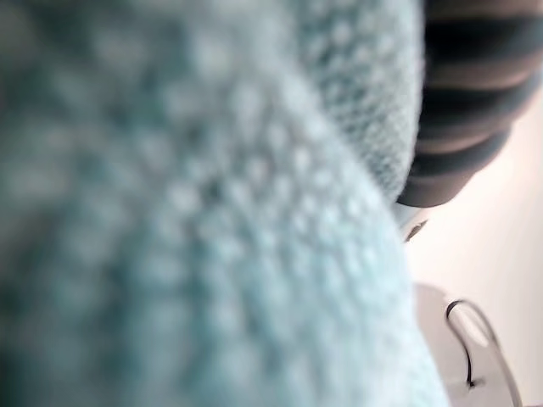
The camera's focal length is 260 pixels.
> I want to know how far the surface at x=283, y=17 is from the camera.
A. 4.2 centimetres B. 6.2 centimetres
B.
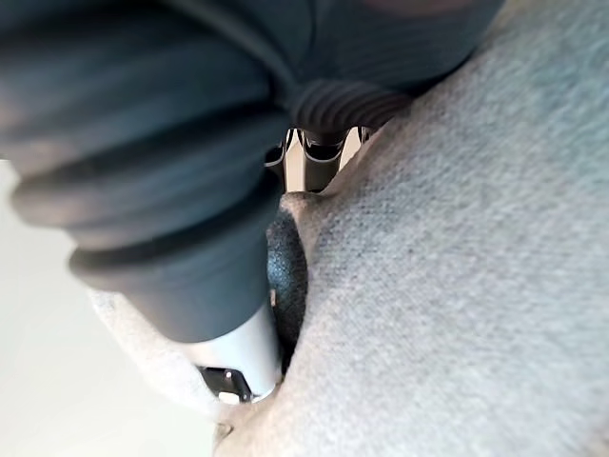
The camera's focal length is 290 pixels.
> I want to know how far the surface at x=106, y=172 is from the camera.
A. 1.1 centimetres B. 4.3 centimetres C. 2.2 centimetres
B.
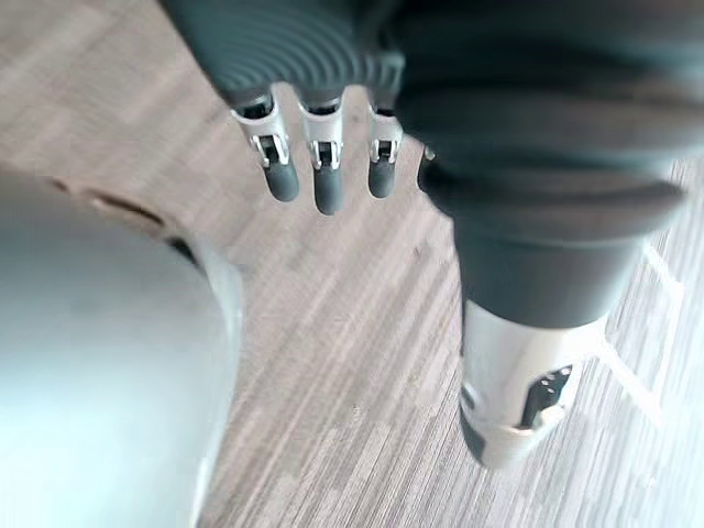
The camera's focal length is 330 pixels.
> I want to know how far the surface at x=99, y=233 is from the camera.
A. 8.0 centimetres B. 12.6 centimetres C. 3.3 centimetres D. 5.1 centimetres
B.
